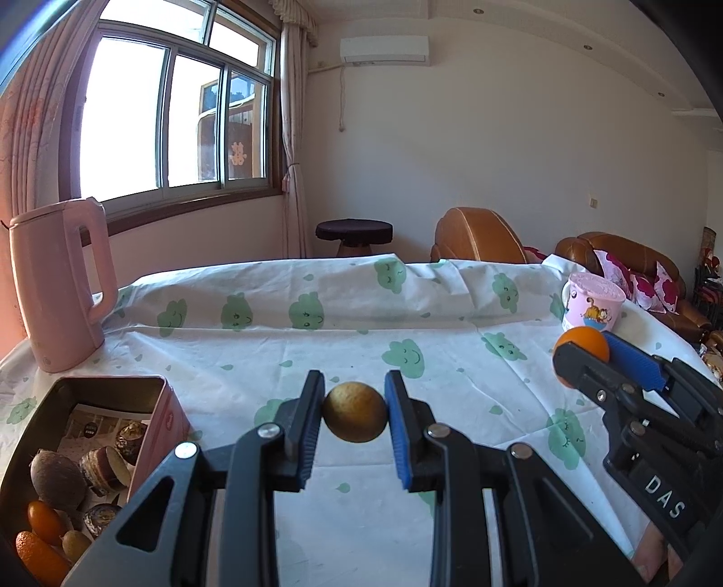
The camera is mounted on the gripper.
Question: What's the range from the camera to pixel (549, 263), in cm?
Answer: roughly 44.7cm

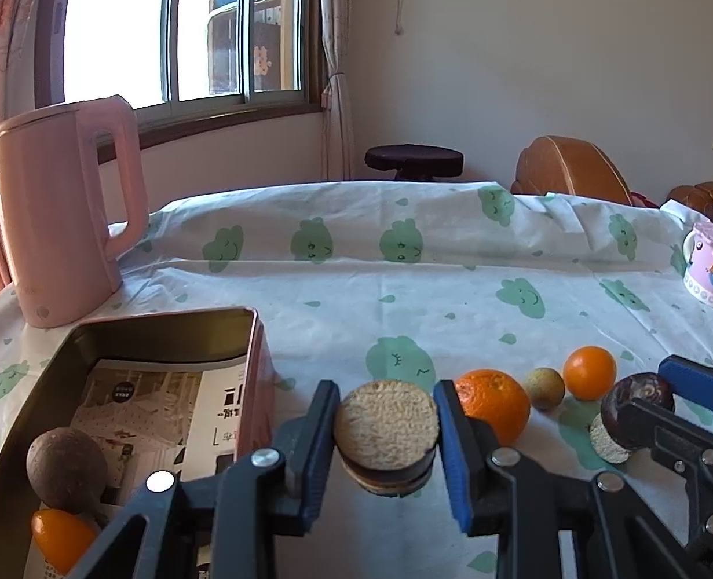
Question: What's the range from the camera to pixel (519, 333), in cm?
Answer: roughly 25.5cm

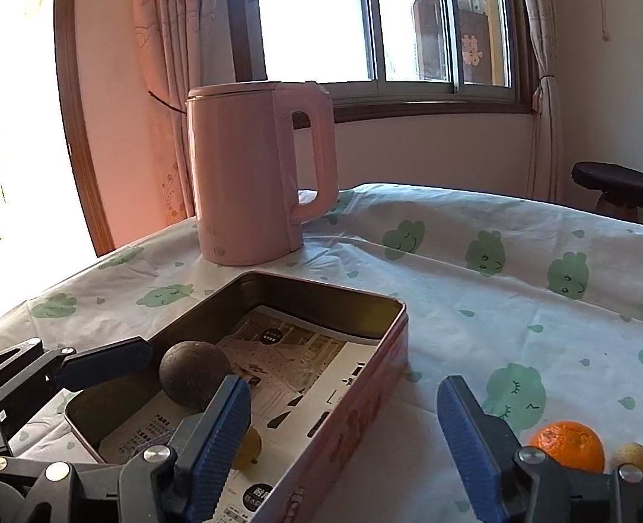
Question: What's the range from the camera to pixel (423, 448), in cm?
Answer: roughly 18.5cm

